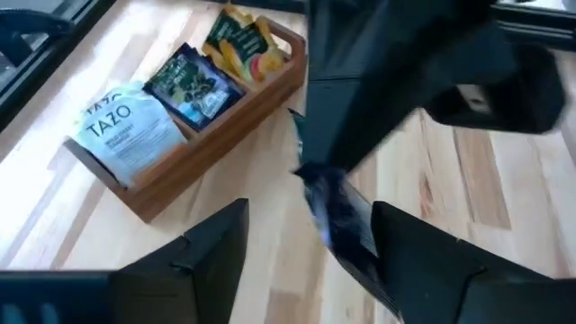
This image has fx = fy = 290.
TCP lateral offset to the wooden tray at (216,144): left 84 millimetres
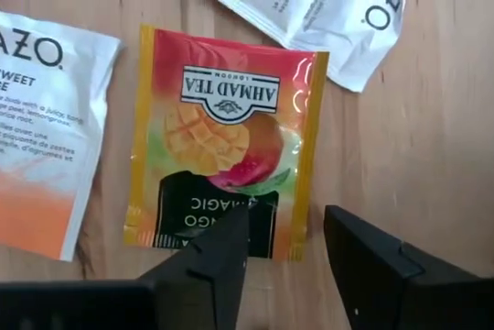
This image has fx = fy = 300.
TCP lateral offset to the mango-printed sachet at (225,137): left 24 millimetres
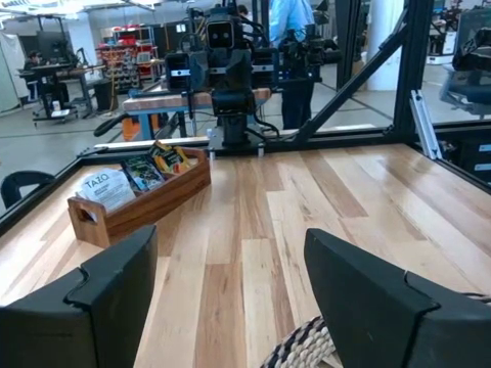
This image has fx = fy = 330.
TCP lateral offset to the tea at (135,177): left 124 millimetres
